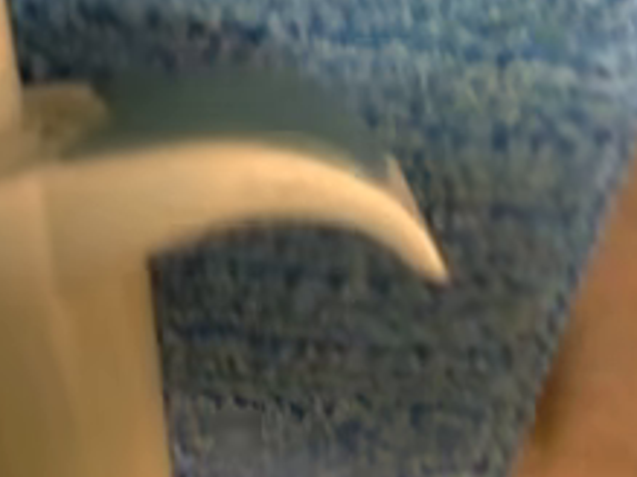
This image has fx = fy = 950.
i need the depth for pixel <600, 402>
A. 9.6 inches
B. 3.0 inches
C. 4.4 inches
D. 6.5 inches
C
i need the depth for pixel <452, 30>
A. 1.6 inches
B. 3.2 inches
B
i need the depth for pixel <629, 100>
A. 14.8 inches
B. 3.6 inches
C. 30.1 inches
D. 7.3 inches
B
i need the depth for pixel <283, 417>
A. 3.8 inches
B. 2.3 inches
A
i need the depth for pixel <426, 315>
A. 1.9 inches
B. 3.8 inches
B
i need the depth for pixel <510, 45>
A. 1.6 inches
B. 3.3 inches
B
